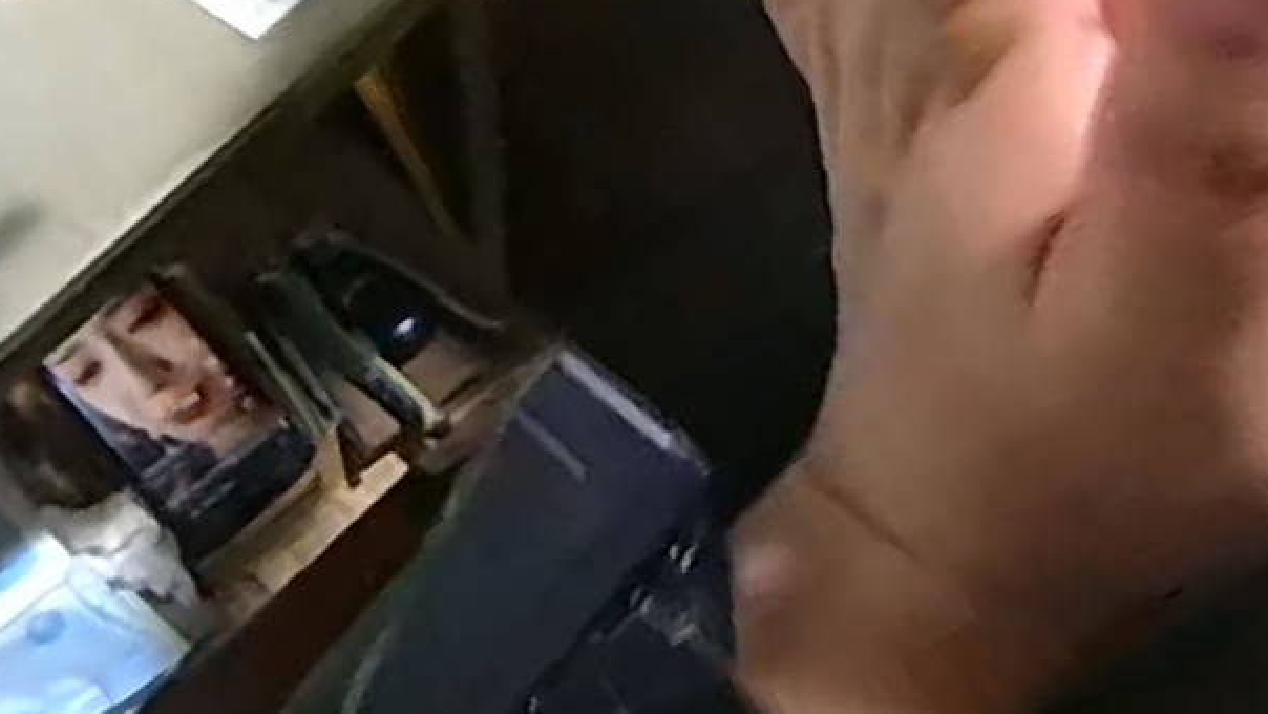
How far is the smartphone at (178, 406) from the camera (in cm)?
63.1
